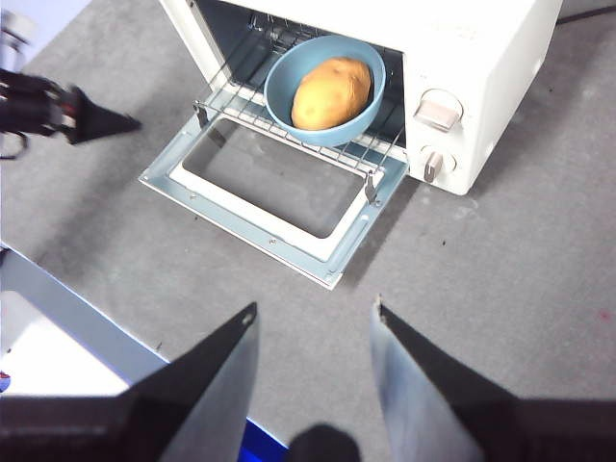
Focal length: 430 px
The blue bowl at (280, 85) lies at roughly 448mm from the camera.
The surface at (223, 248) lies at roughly 523mm from the camera.
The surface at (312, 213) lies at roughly 520mm from the camera.
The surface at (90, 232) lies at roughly 574mm from the camera.
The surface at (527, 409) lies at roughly 57mm from the camera.
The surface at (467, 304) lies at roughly 435mm from the camera.
